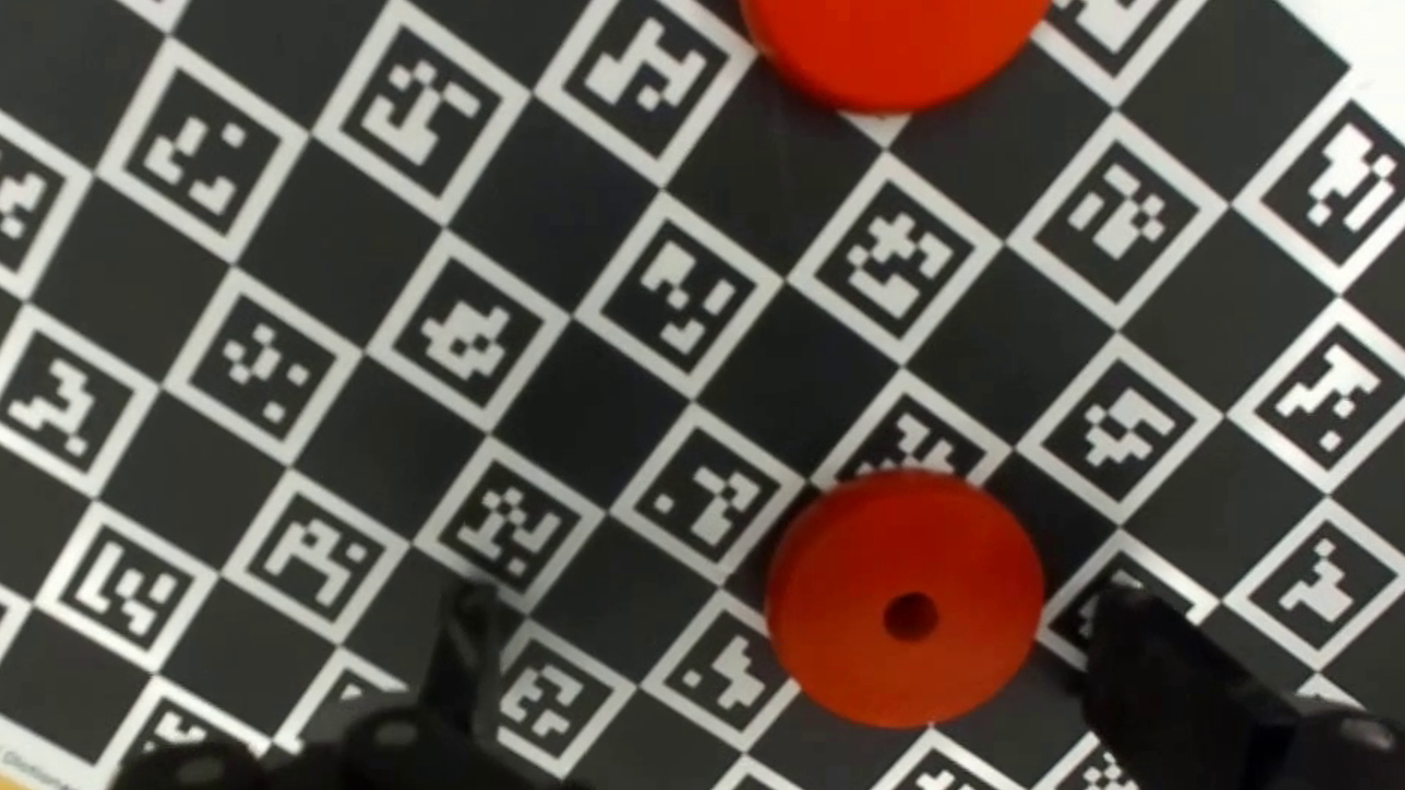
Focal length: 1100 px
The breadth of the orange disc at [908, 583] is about 3.7 cm.
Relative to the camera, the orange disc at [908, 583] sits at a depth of 14.6 cm.
